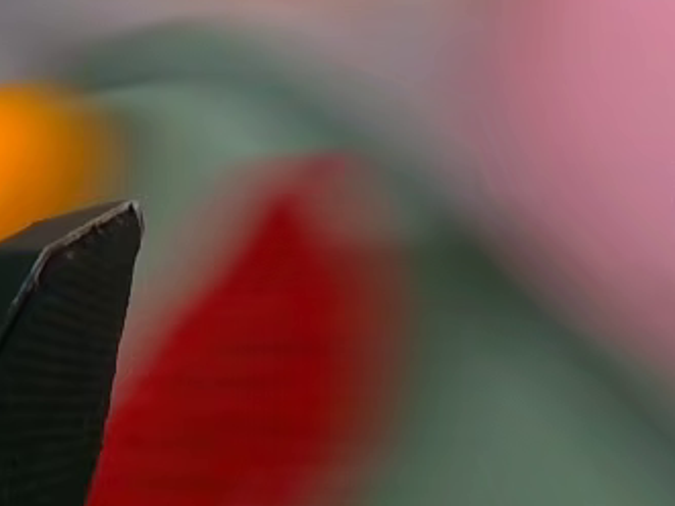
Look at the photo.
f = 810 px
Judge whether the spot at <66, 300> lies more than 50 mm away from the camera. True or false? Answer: True
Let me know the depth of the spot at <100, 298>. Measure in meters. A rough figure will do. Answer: 0.09 m
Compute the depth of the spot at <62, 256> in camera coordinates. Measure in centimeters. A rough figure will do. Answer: 8 cm
